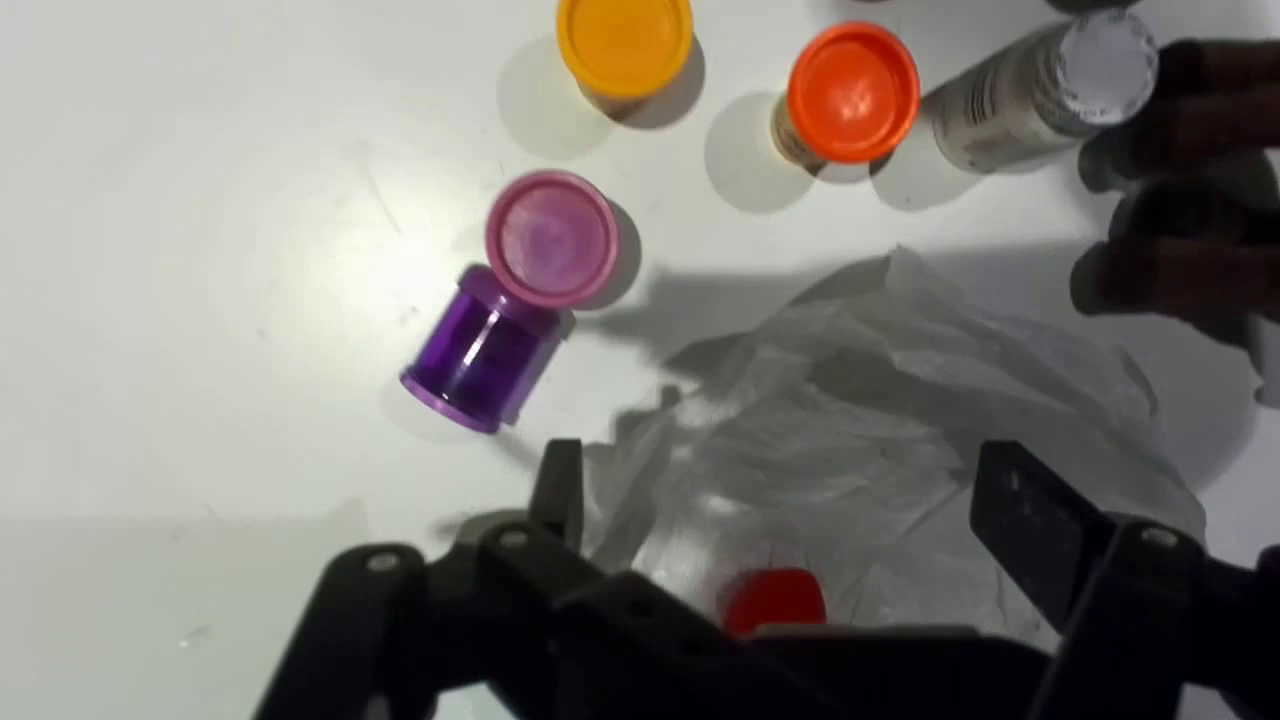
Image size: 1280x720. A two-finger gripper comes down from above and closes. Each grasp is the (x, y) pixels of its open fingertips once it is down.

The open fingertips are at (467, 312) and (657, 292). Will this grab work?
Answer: No

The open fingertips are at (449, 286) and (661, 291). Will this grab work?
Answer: No

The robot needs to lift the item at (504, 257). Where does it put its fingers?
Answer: [[471, 234], [637, 245]]

